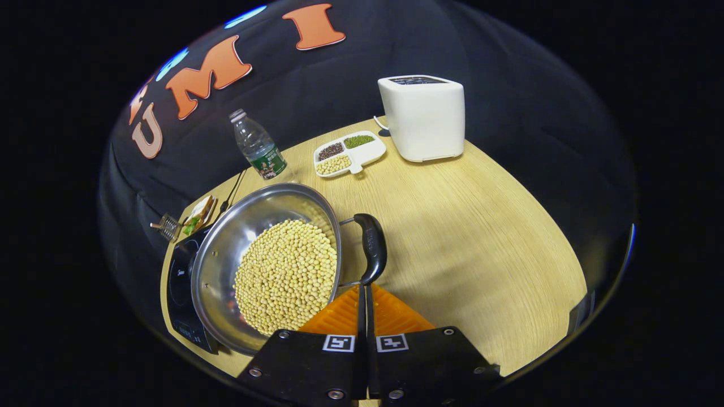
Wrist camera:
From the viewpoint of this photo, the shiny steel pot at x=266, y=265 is 0.234 m away.
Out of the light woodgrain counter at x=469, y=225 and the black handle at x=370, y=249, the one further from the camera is the light woodgrain counter.
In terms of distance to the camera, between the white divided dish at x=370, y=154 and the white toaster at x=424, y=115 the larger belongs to the white divided dish.
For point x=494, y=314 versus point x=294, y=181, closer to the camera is point x=494, y=314.
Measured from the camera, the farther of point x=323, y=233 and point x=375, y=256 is point x=323, y=233.
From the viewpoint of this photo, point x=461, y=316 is 0.132 m away.
